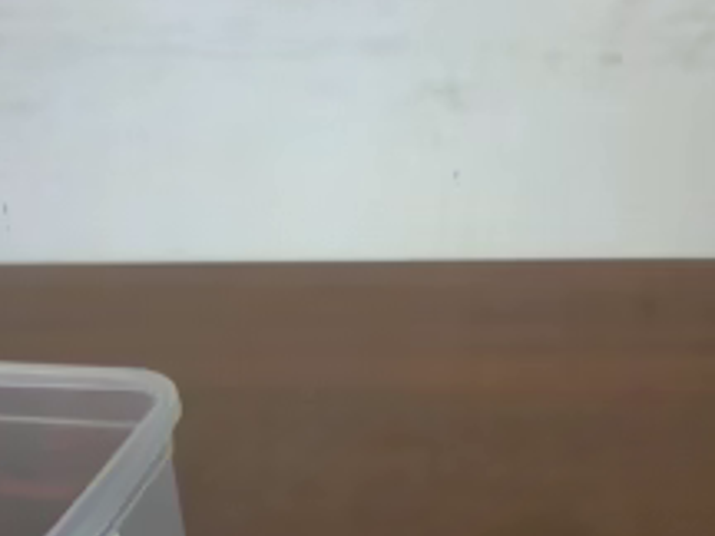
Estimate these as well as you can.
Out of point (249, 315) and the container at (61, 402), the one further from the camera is point (249, 315).
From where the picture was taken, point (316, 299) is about 614 mm away.
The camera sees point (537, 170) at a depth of 614 mm.
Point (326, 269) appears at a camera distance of 653 mm.
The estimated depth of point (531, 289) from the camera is 598 mm.
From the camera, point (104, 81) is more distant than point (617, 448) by 213 mm.
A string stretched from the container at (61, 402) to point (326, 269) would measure 330 mm.
